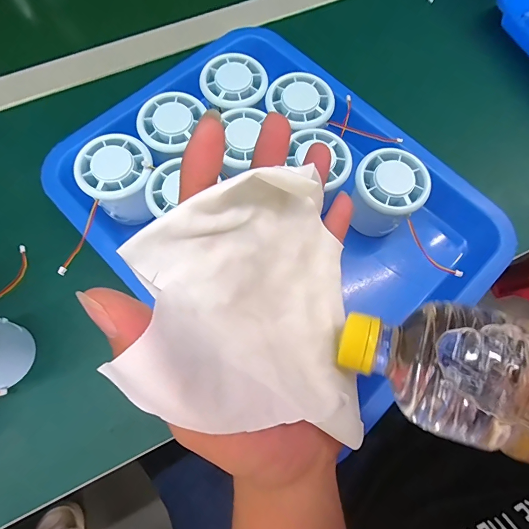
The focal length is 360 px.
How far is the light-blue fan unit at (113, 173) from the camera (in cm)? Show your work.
Edge pixels: (120, 133), (120, 223)
Actual span ≈ 7.4 cm
Span in the image = 223 - 133 = 90 px
Distance from the camera = focal length × actual span / span in the image = 360 × 7.4 / 90 = 29.6 cm
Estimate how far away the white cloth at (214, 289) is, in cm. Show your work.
Edge pixels: (249, 169), (249, 433)
Actual span ≈ 12.5 cm
Span in the image = 433 - 169 = 264 px
Distance from the camera = focal length × actual span / span in the image = 360 × 12.5 / 264 = 17.0 cm
